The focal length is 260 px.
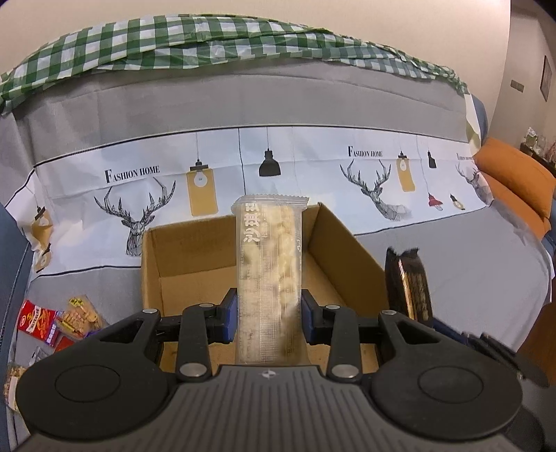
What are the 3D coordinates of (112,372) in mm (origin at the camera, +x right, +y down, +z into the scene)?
(-42, 37, 51)

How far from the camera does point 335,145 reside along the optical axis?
25.73 inches

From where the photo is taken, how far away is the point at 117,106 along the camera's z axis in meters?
0.430

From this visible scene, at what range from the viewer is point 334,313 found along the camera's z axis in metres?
0.098

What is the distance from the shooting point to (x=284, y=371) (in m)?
0.061

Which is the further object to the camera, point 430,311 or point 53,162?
point 53,162

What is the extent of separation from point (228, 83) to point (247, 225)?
0.481 m

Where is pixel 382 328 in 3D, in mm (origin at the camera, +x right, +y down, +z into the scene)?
(41, 35, 84)

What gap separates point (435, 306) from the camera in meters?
0.430

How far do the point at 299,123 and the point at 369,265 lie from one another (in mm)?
422

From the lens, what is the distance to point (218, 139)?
1.794 ft

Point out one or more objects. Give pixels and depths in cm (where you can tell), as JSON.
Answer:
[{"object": "open cardboard box", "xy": [153, 264]}, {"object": "green checked cloth", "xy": [209, 45], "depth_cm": 44.1}, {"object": "dark pack", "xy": [410, 285], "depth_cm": 16.7}, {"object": "orange cushion", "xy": [518, 188]}]

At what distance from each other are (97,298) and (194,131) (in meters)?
0.391

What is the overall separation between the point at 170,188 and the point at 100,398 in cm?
55.6

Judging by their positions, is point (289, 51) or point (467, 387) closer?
point (467, 387)

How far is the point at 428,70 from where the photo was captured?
678 millimetres

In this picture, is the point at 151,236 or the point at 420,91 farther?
the point at 420,91

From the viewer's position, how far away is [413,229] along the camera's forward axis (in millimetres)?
621
